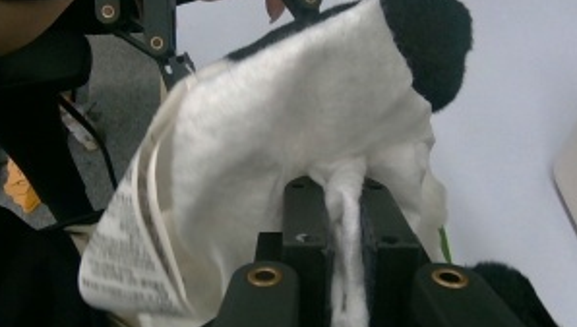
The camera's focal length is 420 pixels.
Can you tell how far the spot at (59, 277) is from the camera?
about 397 mm

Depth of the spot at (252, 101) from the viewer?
about 90 mm

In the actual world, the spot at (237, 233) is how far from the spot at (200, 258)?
about 12 mm

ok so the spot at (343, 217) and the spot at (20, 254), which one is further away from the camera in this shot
the spot at (20, 254)

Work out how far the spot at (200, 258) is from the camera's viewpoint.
about 108 mm

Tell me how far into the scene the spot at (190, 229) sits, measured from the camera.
about 101 mm

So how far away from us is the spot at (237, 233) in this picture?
about 107 mm

